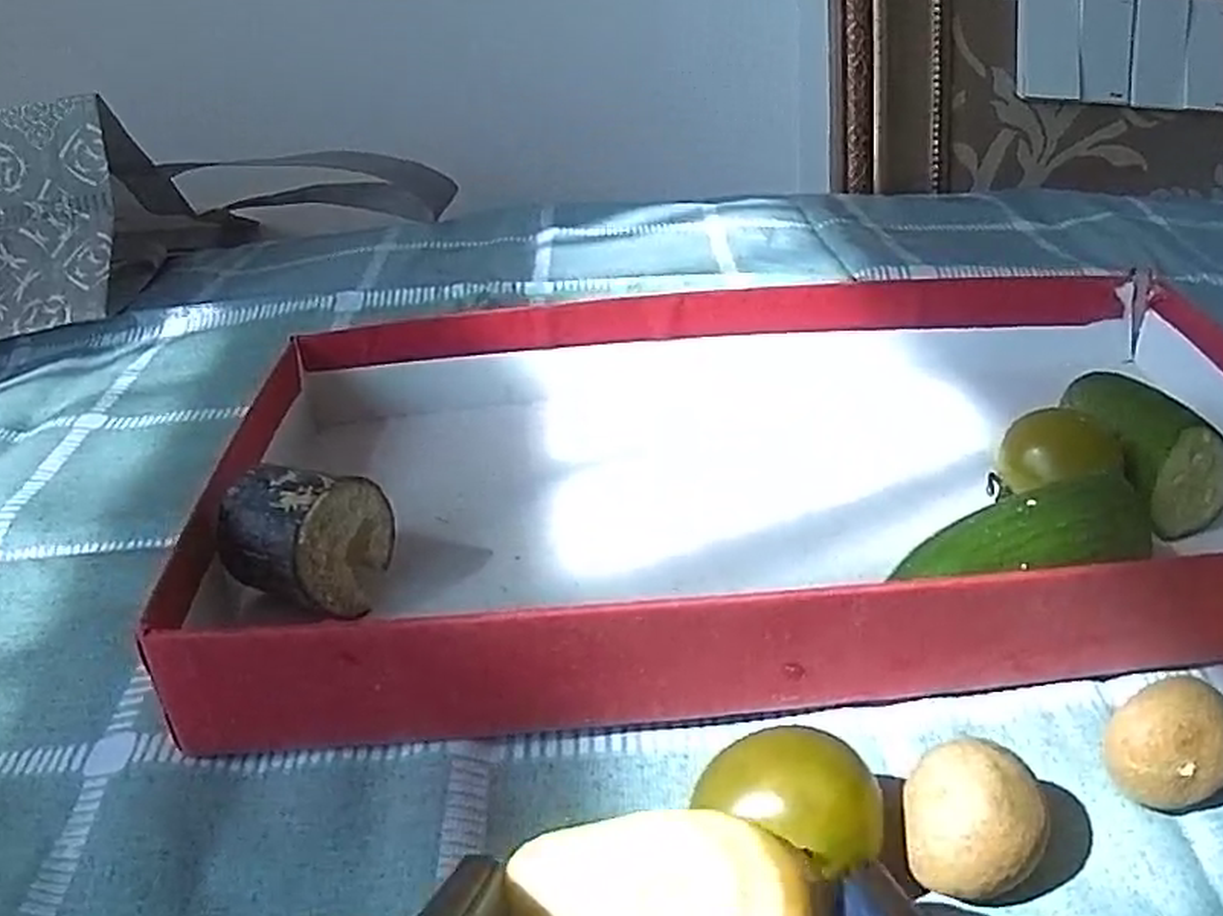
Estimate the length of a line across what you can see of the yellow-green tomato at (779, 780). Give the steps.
Real span ~ 3.2 cm
Endpoints: (723, 750), (883, 836)
Span in pixels = sqrt((883 - 723)**2 + (836 - 750)**2) = 182 px
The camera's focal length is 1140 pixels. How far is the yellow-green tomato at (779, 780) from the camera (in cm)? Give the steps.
Depth = focal length * real span / span in pixels = 1140 * 3.2 / 182 = 20.0 cm
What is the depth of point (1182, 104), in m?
0.708
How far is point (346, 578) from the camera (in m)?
0.277
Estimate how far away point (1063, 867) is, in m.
0.207
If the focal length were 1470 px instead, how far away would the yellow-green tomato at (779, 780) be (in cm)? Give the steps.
Depth = focal length * real span / span in pixels = 1470 * 3.2 / 182 = 25.8 cm
